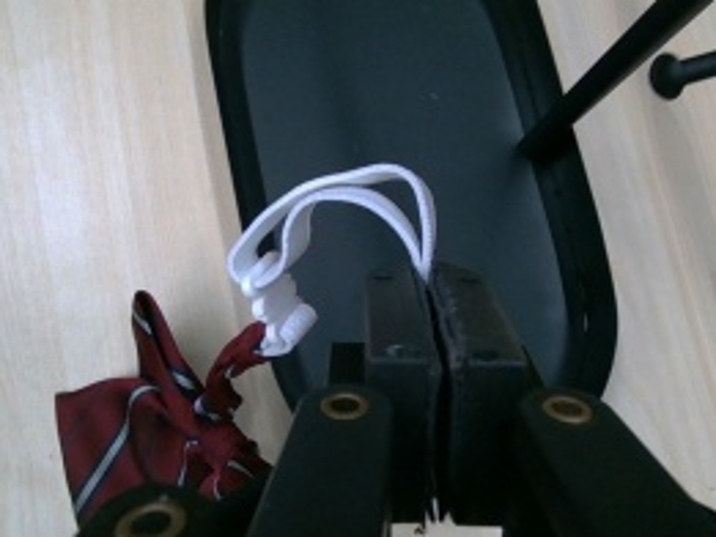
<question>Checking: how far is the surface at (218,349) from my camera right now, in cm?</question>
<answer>28</answer>
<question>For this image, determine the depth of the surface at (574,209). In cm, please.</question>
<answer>28</answer>
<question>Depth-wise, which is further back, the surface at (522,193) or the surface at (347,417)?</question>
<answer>surface at (522,193)</answer>
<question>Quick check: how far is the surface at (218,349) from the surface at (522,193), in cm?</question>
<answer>17</answer>
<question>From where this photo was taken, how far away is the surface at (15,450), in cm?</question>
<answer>26</answer>
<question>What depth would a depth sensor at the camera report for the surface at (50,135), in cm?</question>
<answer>28</answer>
